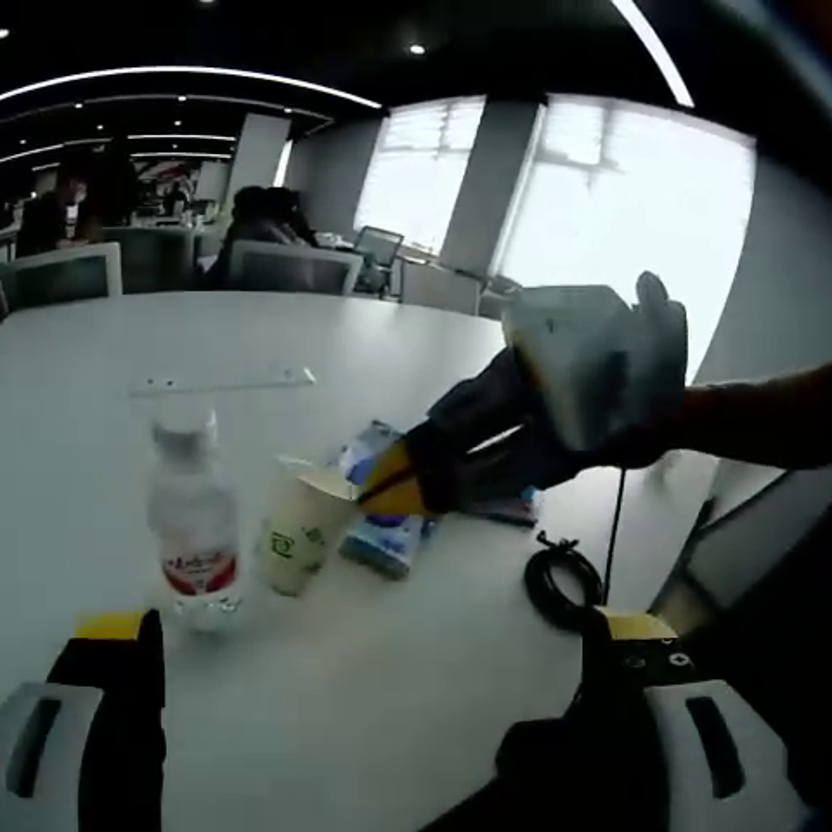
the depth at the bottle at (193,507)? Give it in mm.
About 165 mm.

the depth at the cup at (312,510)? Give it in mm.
About 222 mm.

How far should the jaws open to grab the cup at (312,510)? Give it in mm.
It's about 53 mm across.

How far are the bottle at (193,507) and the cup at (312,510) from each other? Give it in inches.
3.0 in or so.

